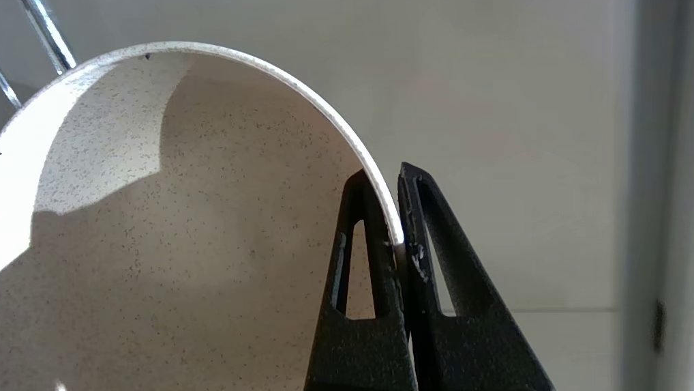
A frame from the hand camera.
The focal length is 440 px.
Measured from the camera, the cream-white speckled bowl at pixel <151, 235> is 7 inches away.
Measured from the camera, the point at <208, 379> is 7 inches away.
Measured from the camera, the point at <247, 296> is 7 inches away.
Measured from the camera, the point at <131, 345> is 7 inches away.
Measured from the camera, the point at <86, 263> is 7 inches away.
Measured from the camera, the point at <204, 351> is 7 inches away.
